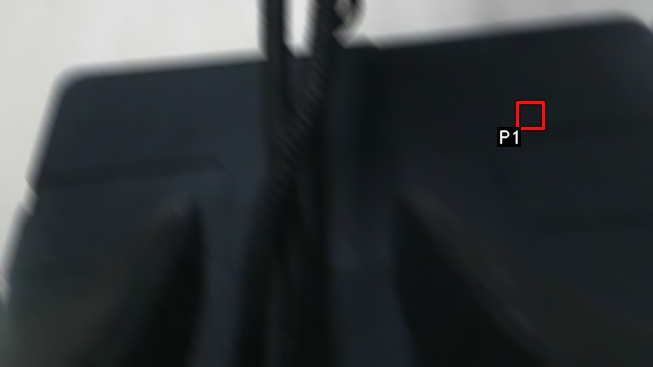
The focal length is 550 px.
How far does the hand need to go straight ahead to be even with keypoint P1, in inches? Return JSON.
{"result_in": 3.8}
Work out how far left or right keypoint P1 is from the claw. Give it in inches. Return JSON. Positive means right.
{"right_in": 3.5}
